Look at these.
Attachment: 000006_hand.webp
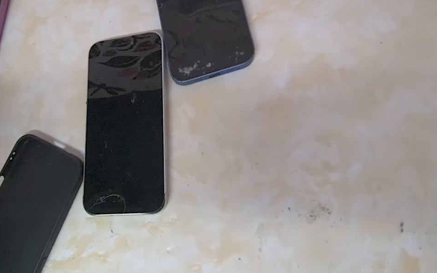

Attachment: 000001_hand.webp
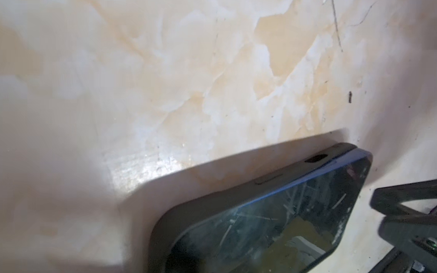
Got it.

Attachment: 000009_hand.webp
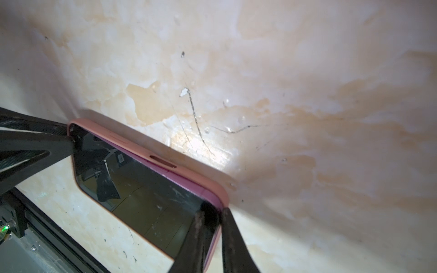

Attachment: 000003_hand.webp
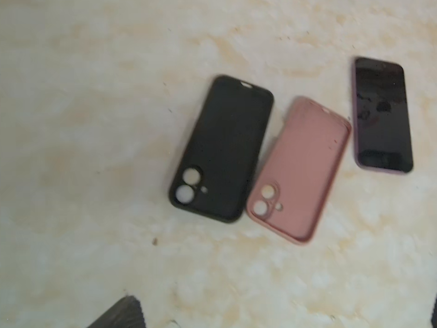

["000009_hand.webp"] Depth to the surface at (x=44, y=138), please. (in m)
0.118m
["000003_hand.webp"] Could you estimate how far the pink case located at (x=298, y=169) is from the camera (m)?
0.327m
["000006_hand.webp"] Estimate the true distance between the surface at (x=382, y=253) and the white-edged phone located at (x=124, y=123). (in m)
0.205m
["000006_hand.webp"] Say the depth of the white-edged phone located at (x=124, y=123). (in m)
0.252m
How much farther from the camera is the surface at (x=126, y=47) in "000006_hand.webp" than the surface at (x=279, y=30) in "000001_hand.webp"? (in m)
0.152m
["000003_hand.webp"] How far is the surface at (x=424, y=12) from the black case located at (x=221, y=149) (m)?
0.384m
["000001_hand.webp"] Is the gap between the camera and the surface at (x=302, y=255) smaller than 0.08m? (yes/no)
no
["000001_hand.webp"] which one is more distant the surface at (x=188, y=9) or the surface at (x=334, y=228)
the surface at (x=334, y=228)
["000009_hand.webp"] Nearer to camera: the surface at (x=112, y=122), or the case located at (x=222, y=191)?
the case located at (x=222, y=191)
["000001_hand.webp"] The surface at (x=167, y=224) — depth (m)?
0.089m
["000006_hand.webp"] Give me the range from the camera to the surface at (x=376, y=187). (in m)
0.229m
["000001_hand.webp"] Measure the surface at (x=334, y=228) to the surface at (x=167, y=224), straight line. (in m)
0.122m
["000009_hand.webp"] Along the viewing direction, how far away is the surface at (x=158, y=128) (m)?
0.113m
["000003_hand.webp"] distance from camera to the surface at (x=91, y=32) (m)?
0.384m
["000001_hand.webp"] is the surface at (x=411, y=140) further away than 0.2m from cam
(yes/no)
yes
